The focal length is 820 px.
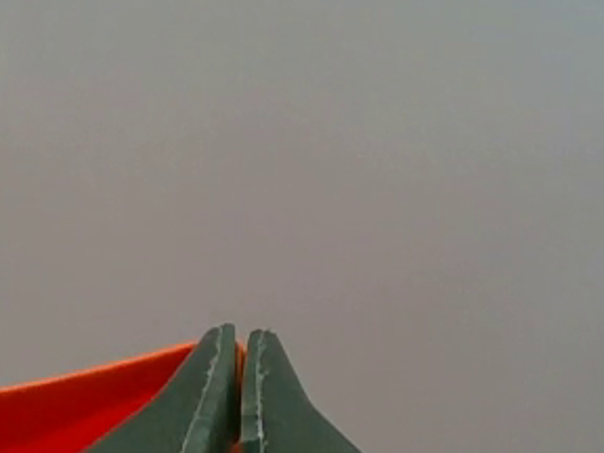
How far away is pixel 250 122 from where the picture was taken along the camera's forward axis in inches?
35.58

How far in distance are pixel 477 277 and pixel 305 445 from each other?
817mm

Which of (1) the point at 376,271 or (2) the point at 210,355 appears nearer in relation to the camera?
(2) the point at 210,355

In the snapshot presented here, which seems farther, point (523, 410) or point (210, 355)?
point (523, 410)

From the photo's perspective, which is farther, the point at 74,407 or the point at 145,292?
the point at 145,292

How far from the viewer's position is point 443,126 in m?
0.87

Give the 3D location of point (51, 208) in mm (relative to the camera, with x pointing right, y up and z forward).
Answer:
(-292, 20, 948)

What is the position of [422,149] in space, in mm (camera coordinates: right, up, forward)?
(127, 81, 880)

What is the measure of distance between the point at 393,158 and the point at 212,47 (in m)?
0.23

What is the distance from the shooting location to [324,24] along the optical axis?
88.0cm

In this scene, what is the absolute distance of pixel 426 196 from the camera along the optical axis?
88.5cm

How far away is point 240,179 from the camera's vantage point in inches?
35.93

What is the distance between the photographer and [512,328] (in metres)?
0.89

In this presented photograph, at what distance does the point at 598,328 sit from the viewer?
0.87 metres

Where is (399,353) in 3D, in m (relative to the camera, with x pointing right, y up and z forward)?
(0.107, -0.141, 0.909)

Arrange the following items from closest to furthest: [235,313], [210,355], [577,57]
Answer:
[210,355] → [577,57] → [235,313]

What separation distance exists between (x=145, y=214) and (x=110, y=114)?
0.12 meters

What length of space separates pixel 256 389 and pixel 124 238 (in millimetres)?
848

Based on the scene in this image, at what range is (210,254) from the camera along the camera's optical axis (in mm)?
927

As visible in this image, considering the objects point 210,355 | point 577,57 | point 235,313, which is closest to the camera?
point 210,355

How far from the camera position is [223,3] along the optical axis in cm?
89.3

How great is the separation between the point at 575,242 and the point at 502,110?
0.519ft

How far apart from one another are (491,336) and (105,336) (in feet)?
1.45
